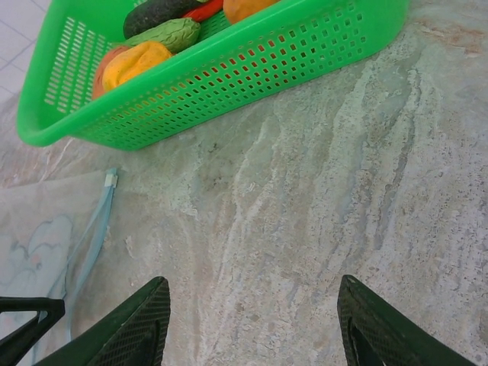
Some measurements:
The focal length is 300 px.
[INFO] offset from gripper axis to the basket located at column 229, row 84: 1.8 cm to the left, 4.1 cm up
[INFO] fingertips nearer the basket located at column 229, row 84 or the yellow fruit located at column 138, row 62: basket
